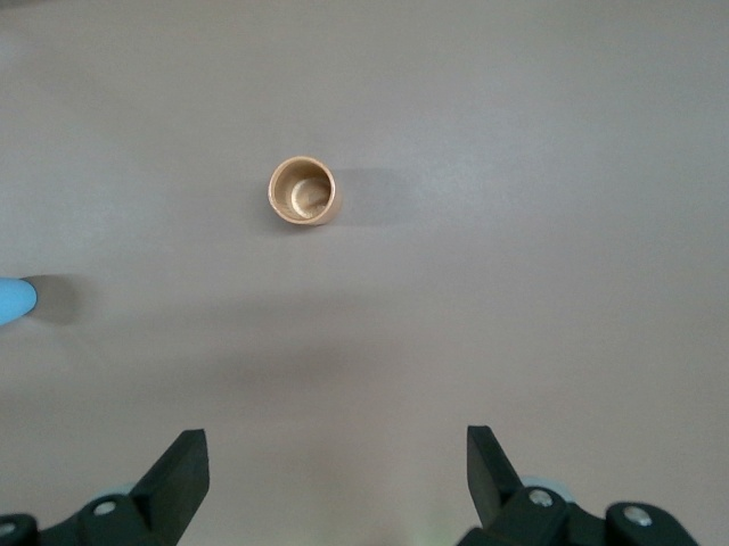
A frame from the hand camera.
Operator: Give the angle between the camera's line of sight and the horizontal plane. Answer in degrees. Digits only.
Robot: 83
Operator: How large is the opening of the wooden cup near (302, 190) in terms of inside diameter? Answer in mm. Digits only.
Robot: 73
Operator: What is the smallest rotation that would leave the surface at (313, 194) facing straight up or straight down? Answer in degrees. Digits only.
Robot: 15
